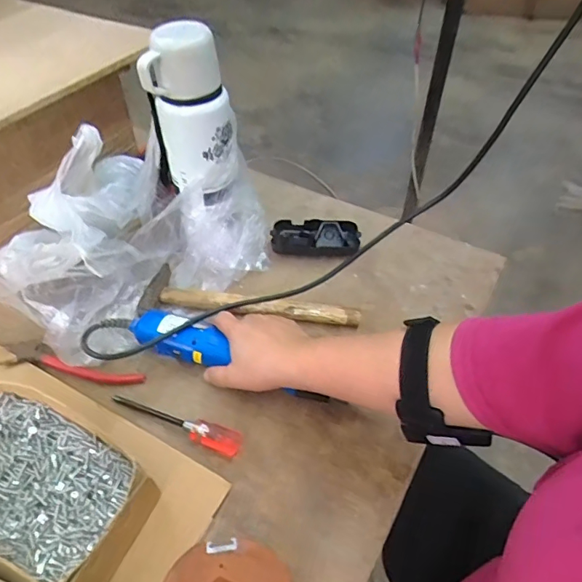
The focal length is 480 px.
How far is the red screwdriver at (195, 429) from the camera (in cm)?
44.4
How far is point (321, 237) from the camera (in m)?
0.594
